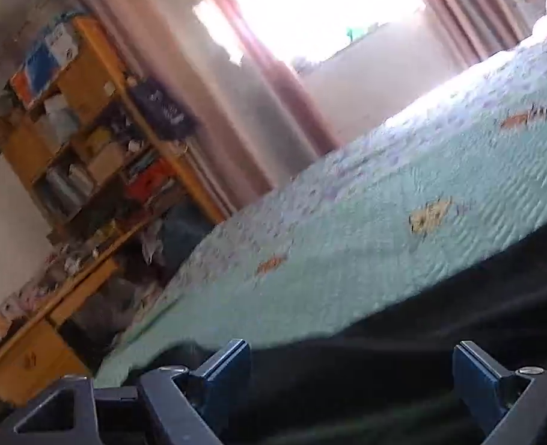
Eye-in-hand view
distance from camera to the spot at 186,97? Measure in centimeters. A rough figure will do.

252 centimeters from the camera.

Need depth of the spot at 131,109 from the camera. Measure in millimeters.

About 2358 millimeters.

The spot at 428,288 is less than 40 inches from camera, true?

Yes.

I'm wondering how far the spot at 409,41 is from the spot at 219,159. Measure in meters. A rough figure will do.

Somewhere around 1.29 meters.

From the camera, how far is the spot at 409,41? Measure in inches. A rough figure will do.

It's 92 inches away.

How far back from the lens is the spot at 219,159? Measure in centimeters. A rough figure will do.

Approximately 257 centimeters.

